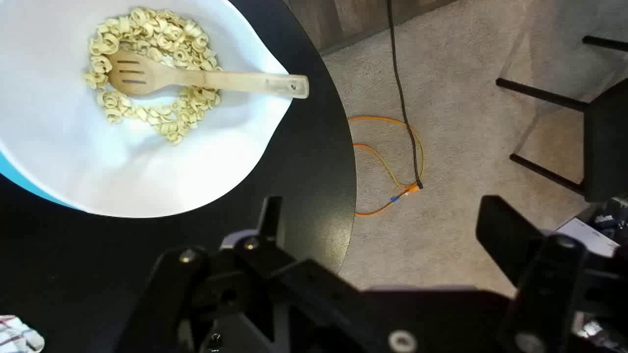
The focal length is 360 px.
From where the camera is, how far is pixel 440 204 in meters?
1.95

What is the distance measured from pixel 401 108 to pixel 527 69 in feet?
2.18

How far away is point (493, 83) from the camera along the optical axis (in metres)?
1.72

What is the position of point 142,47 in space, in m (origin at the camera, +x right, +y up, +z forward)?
(-0.228, 0.170, 0.470)

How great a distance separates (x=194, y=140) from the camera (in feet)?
1.77

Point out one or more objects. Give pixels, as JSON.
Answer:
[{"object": "slotted wooden spatula", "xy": [245, 83]}]

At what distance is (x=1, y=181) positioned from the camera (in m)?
0.52

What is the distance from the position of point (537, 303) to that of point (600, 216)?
2.91 metres

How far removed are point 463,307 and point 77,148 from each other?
1.634 ft

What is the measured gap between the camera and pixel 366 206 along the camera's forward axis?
71.77 inches

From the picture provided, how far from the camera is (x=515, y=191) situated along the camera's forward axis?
2057 mm

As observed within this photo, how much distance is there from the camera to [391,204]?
1.87m

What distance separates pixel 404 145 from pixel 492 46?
0.59m

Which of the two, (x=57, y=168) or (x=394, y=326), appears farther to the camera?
(x=57, y=168)

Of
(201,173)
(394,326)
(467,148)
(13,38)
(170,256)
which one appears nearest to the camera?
(394,326)

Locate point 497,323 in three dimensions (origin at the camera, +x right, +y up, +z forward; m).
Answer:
(0.042, -0.034, 0.084)

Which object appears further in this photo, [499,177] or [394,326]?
[499,177]

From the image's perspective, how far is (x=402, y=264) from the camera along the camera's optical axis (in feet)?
6.80
